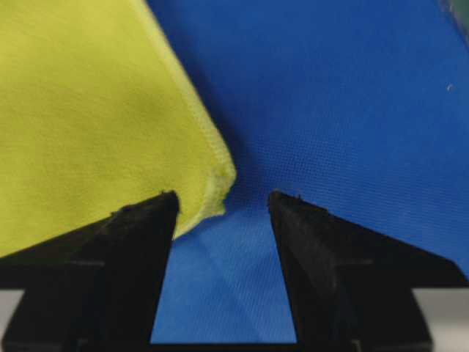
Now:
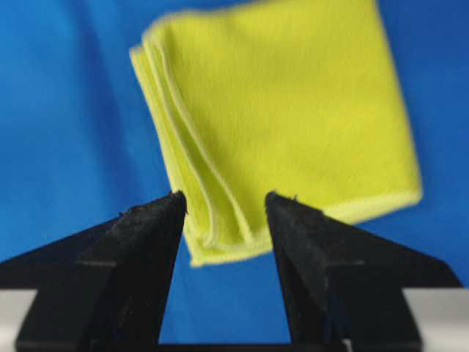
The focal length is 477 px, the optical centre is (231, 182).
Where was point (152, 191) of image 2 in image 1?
out of view
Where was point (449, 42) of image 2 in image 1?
out of view
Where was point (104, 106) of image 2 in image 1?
out of view
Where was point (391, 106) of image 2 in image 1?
out of view
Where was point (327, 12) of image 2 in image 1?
out of view
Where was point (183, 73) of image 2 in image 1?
out of view
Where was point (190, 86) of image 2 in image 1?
out of view
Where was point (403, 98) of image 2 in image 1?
out of view
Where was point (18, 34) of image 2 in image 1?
out of view
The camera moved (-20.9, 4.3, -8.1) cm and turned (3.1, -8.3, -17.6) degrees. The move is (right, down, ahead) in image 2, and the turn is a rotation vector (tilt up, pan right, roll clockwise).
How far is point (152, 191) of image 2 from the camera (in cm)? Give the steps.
Match in image 1: out of view, so can't triangulate
Estimated depth ≈ 30.9 cm
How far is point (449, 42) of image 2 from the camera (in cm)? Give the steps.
Match in image 1: out of view, so can't triangulate
Estimated depth ≈ 31.4 cm
